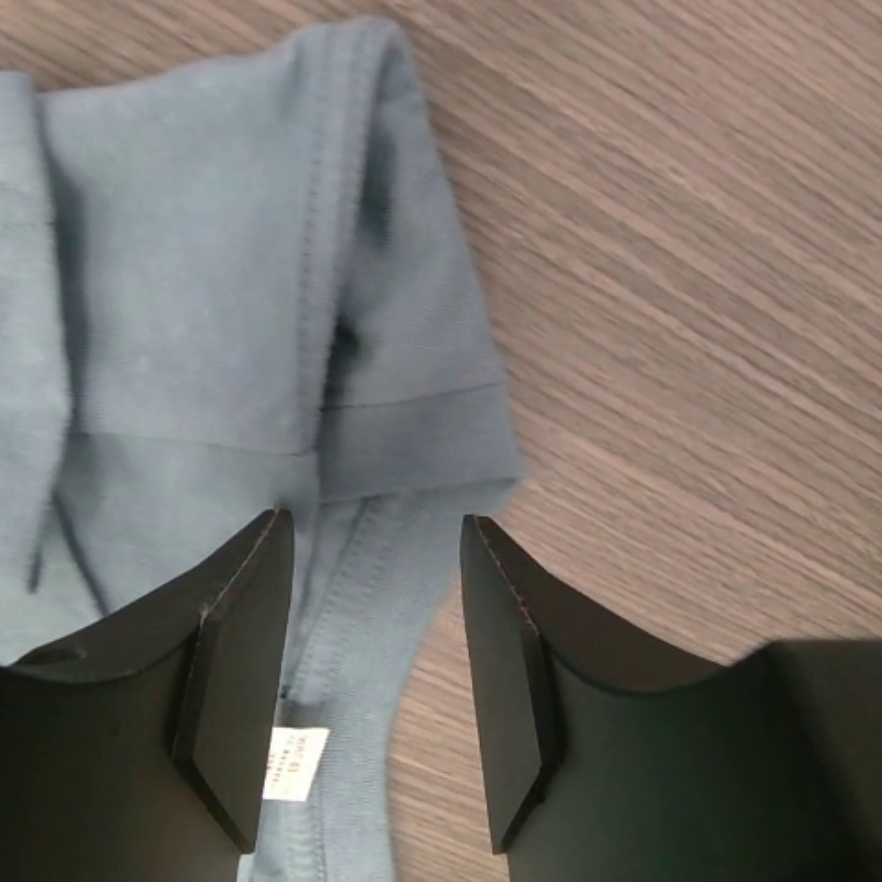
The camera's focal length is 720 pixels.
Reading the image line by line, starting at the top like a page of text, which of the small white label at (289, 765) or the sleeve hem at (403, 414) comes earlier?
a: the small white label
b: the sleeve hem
b
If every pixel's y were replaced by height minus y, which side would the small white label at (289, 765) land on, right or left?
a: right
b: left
b
